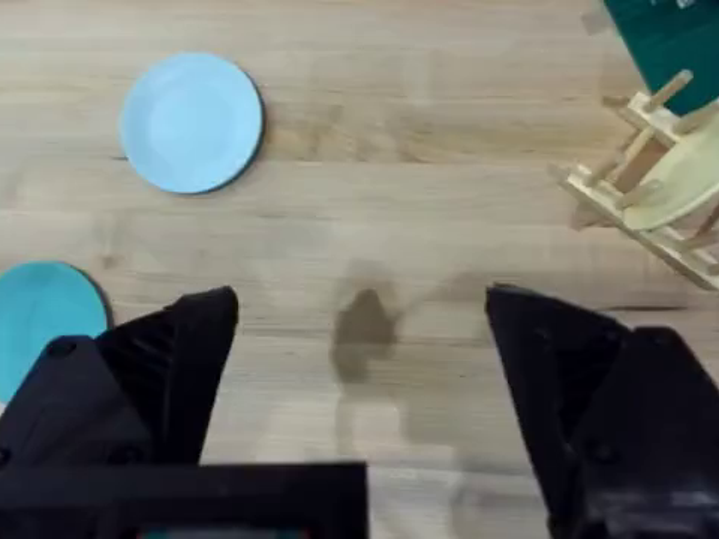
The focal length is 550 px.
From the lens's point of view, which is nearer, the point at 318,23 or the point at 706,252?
the point at 706,252

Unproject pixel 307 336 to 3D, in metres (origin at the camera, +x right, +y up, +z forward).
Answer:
(-0.039, -0.050, 0.412)

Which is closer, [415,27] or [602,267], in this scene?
[602,267]

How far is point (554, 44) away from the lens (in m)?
0.414

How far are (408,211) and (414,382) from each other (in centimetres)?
12.7

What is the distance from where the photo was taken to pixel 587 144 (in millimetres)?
404

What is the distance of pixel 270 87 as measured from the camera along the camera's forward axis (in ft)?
1.423

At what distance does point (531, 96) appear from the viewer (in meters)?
0.412

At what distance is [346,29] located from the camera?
0.432m

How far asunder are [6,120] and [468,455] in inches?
17.98

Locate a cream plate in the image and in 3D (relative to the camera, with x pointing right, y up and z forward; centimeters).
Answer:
(712, 147), at (21.1, 7.3, 32.6)

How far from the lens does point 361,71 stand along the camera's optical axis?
0.427m

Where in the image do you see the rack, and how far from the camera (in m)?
(665,178), 0.356 m

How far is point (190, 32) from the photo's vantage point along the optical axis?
445mm

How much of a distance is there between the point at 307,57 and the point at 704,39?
29.6 centimetres

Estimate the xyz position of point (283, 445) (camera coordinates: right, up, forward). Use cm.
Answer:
(-5.6, -13.0, 40.6)

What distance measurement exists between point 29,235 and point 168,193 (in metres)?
0.121

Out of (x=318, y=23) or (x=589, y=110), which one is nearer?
(x=589, y=110)

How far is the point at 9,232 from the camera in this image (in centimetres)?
44.5
